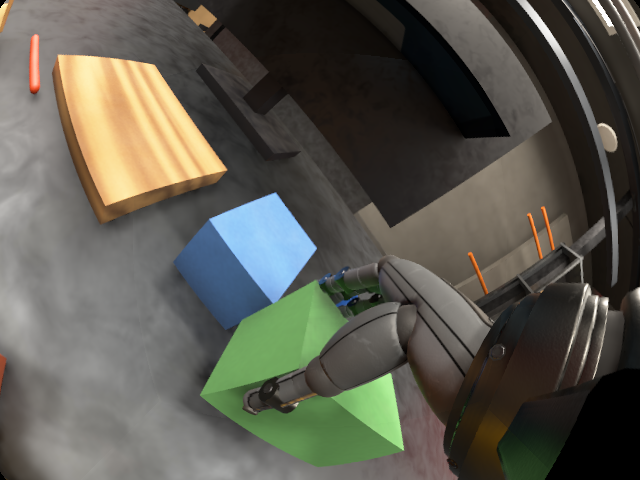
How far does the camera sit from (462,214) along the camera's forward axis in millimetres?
3688

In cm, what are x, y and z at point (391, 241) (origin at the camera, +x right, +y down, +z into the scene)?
(130.2, 2.7, 420.8)

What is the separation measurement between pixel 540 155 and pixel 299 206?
4920 millimetres

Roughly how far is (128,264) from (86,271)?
4.4 centimetres

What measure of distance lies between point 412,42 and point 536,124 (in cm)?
37.7

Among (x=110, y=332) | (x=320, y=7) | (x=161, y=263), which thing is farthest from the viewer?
(x=320, y=7)

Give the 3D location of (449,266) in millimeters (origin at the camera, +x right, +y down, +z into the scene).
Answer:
(2487, 509, 4095)

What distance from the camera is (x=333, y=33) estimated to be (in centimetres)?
41.5

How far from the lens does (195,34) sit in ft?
1.969

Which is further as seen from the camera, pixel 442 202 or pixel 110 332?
pixel 442 202

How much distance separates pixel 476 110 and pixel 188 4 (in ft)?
13.779

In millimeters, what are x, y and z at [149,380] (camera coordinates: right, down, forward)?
(-137, 113, 133)

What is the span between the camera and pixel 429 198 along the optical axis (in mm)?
517

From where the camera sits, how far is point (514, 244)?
357.4 cm

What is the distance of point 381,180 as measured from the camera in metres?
0.531

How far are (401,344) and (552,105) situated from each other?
545.6 centimetres

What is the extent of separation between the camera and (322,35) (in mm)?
422

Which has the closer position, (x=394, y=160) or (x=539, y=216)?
(x=394, y=160)

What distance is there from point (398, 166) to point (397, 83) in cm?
19.7

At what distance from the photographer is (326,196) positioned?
2.400ft

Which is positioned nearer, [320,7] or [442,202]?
[320,7]

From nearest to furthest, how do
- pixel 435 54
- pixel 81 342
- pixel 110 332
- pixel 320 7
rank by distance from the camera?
pixel 81 342 → pixel 110 332 → pixel 435 54 → pixel 320 7

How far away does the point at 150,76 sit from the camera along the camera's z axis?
25.8 cm
